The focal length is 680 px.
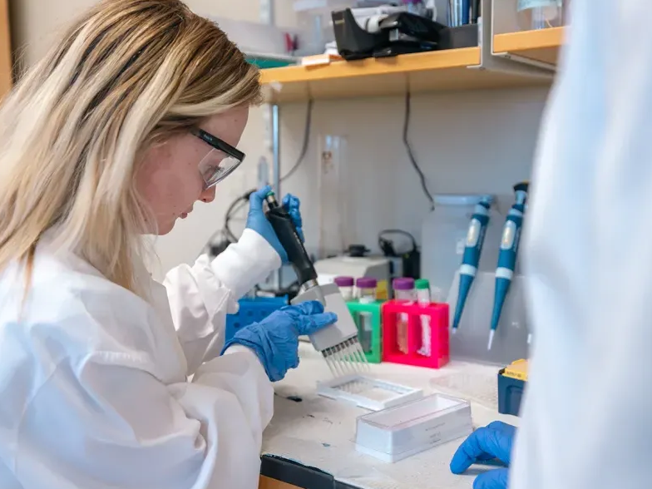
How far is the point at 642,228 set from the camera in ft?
0.92

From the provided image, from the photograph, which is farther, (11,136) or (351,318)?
(351,318)

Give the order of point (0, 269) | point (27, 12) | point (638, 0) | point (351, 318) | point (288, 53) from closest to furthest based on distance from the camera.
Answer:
point (638, 0) → point (0, 269) → point (351, 318) → point (288, 53) → point (27, 12)

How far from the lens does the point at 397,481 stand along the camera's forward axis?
33.4 inches

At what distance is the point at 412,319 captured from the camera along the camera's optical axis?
4.32ft

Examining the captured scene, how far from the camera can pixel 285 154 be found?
73.7 inches

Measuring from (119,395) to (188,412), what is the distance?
108 mm

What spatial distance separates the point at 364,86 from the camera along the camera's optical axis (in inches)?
60.6

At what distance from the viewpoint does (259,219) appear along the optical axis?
128 centimetres

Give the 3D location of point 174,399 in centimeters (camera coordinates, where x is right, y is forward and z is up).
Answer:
(-18, 82, -19)

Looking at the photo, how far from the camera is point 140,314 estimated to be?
796mm

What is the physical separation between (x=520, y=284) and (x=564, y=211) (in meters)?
1.03

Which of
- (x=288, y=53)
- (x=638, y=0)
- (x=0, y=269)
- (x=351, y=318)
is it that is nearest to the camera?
(x=638, y=0)

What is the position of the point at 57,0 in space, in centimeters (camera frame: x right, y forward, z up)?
(-86, 214, 78)

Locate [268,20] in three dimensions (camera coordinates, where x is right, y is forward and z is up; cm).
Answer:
(-15, 181, 60)

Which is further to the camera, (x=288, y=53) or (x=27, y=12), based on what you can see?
(x=27, y=12)

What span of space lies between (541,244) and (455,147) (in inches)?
52.6

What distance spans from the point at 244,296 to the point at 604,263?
4.01ft

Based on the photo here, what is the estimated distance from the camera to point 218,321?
1171 mm

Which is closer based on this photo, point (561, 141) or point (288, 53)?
point (561, 141)

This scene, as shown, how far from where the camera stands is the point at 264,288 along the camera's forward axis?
1.72 meters

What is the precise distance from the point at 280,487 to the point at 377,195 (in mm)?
964

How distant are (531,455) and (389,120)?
1439 millimetres
